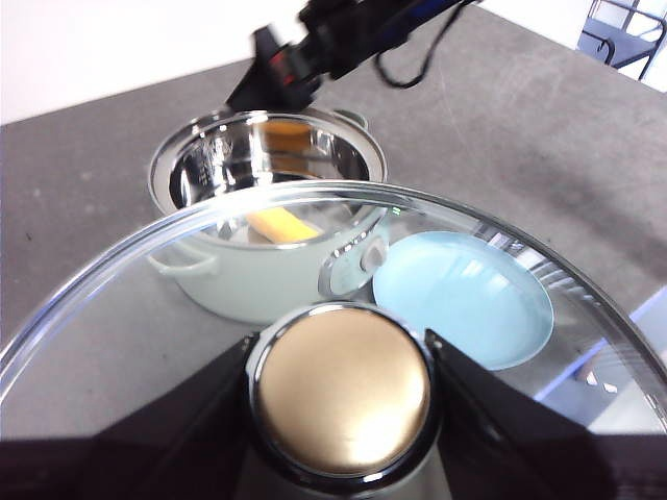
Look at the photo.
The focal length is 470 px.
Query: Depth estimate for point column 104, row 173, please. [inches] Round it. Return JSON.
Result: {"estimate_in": 27}
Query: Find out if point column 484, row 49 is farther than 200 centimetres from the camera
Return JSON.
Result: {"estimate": false}
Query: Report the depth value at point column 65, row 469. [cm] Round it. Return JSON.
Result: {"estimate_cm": 5}
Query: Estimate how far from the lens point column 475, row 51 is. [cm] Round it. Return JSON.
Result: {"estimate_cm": 97}
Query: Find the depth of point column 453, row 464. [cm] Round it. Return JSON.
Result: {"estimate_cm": 10}
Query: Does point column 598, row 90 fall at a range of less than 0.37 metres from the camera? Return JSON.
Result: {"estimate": false}
